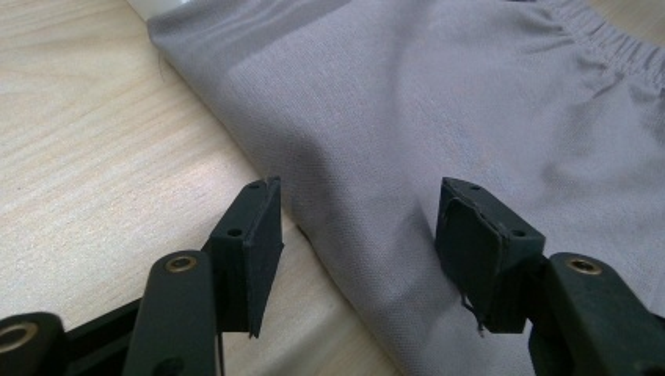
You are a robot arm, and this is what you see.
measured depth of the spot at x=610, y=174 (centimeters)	15.8
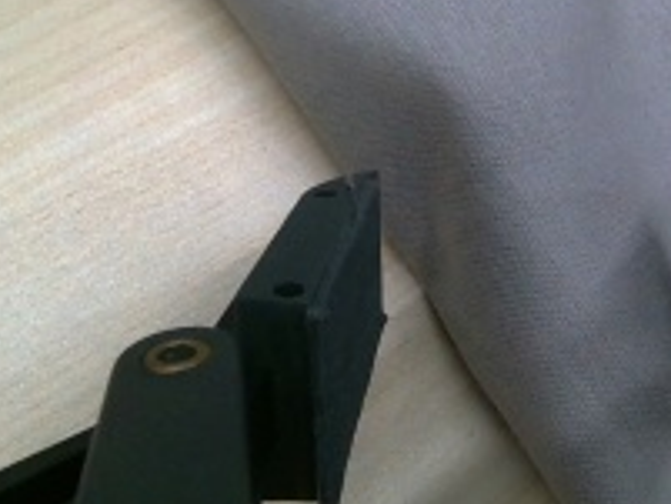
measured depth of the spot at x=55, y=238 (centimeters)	12.5
